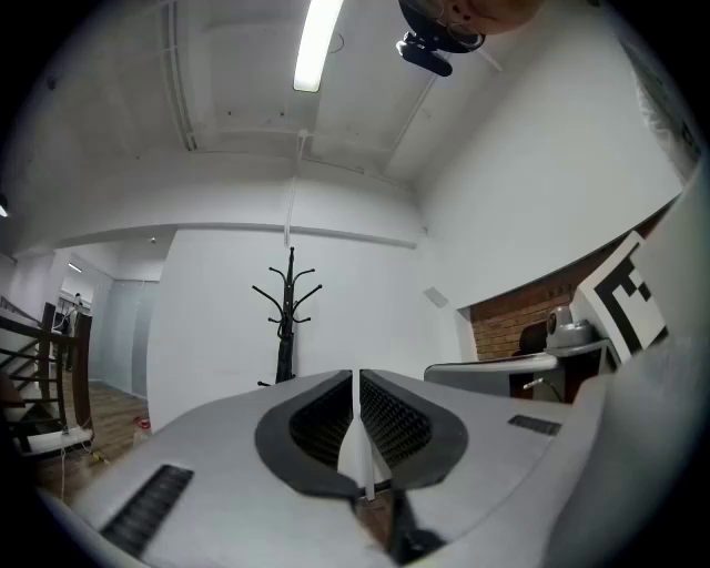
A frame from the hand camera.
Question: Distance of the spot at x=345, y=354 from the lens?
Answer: From where the picture was taken, the spot at x=345, y=354 is about 114 cm away.

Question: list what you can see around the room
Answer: Coat rack, ceiling light, black and white marker board, brick wall section, railing, part of a person's head

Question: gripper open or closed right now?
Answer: The fingers look closed or nearly so, with just a narrow gap between them.

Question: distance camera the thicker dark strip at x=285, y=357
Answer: Looking through the camera, the thicker dark strip at x=285, y=357 is about 71 cm away.

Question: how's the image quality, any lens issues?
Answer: Fisheye distortion, dark corners, slightly soft

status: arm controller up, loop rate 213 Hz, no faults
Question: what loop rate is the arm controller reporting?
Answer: The arm controller is reporting a loop rate of 213 Hz.

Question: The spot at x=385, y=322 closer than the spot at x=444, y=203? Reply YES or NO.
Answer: YES.

